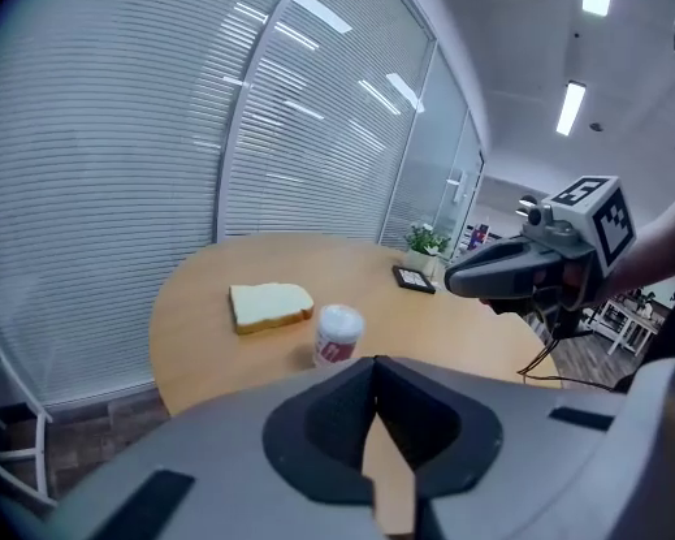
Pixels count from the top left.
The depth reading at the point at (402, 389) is 0.08 m.
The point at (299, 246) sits 0.71 m from the camera.
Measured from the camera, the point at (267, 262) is 0.52 m away.
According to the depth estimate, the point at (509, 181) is 2.65 m from the camera.
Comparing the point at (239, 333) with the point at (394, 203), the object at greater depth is the point at (394, 203).
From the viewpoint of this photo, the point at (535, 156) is 2.15 m away.
